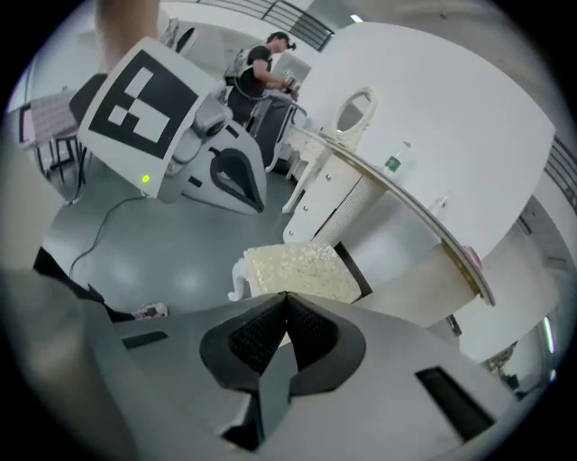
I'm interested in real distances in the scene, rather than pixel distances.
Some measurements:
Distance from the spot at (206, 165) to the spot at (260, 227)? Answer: 997 mm.
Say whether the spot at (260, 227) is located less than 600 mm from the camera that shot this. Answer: Nope.
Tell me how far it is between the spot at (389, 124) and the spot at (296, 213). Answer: 1150 mm.
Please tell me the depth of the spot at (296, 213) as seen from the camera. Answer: 945 mm.
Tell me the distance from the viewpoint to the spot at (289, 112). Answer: 1463 mm.
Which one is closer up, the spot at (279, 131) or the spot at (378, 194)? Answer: The spot at (378, 194).
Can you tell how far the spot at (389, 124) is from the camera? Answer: 844 mm.
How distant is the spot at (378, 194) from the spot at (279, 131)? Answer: 1598 mm.
